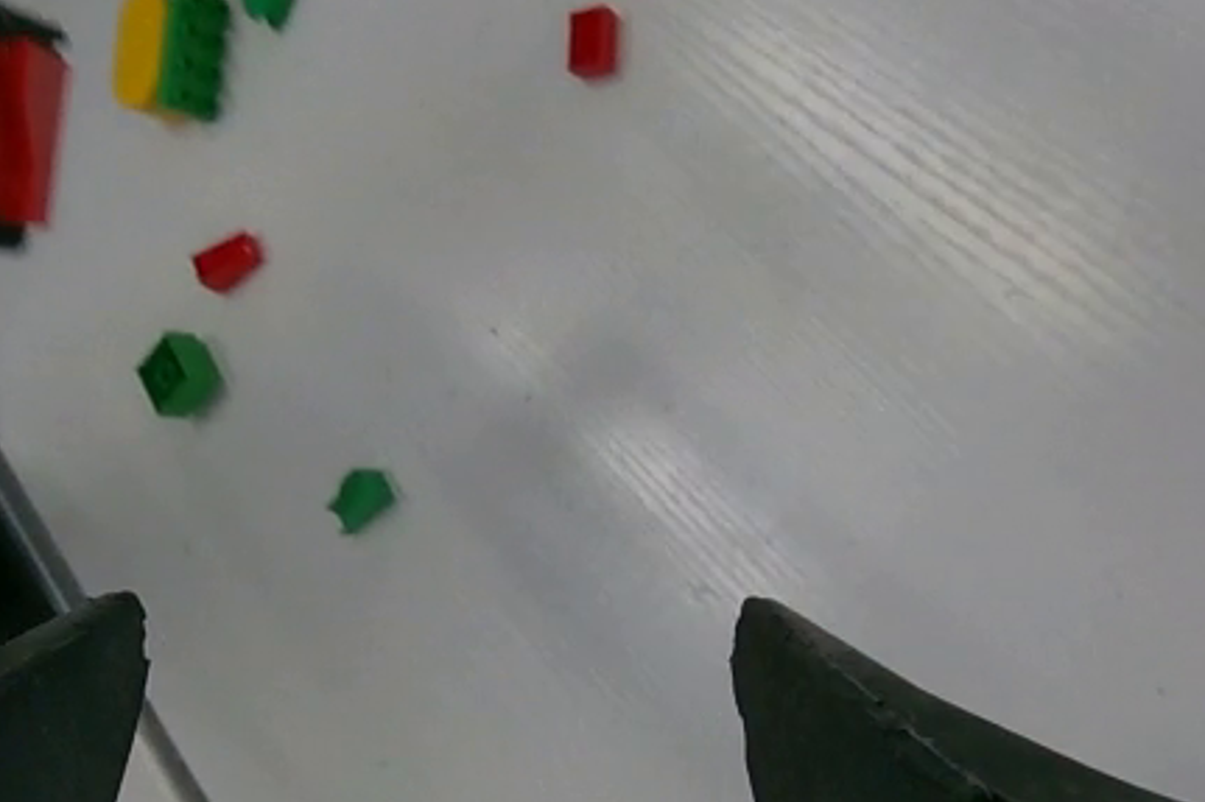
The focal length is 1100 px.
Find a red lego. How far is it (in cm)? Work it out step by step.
Pixel: (594, 26)
Edges: (594, 6), (594, 79)
Apparent size = 79 - 6 = 73 px
Real size ≈ 2.7 cm
Distance from the camera = focal length * real size / apparent size = 1100 * 2.7 / 73 = 40.7 cm
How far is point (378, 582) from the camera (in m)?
0.501
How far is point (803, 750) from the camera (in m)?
0.116
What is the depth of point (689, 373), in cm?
41.3
